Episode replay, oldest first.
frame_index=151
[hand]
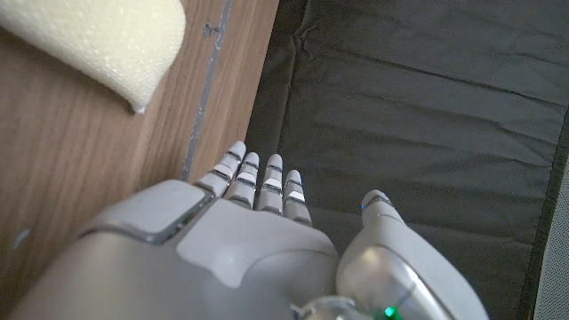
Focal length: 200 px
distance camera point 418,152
47.9 cm

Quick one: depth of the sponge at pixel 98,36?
8.7 cm

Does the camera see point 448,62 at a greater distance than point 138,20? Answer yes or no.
Yes

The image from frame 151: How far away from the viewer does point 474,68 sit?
47.0 cm

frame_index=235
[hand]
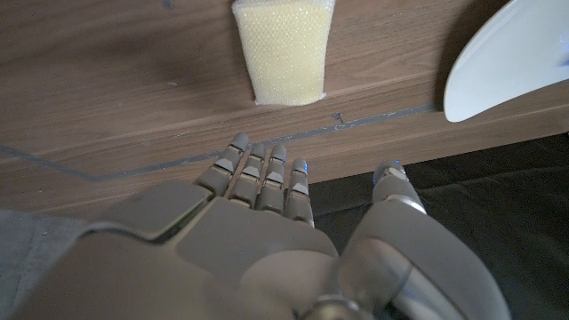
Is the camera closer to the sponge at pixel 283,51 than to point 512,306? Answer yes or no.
Yes

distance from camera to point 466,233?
47.9 cm

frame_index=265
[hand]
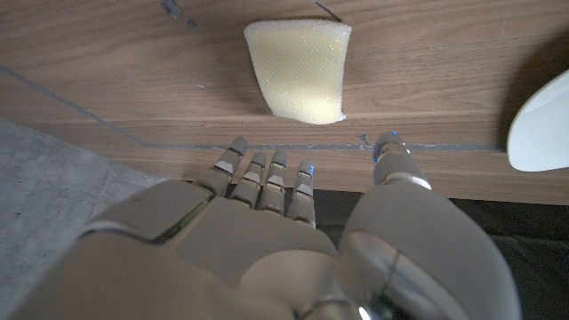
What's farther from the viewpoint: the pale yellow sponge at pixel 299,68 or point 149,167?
Point 149,167

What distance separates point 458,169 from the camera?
32.6 cm

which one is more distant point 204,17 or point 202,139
Point 202,139

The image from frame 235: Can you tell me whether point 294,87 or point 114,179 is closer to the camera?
Point 294,87

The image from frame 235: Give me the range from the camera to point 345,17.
16.4 cm

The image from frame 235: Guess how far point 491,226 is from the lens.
47.6 cm

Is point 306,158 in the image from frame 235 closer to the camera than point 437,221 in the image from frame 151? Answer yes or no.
Yes

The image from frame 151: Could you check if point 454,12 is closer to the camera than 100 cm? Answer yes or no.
Yes

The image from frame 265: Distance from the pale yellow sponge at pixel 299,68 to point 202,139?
23.9 cm

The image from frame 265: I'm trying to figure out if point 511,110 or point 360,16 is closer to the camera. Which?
Point 360,16

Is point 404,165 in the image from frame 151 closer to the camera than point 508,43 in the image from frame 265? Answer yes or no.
No

